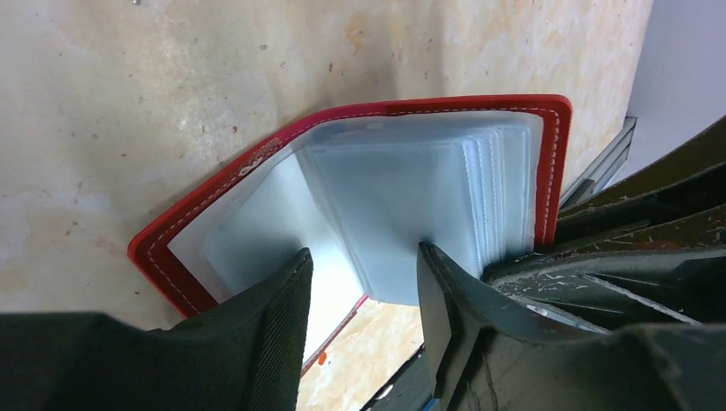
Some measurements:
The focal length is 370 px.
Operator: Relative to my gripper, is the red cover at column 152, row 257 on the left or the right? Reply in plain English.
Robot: To bring the tool in line with the red cover, nudge it left.
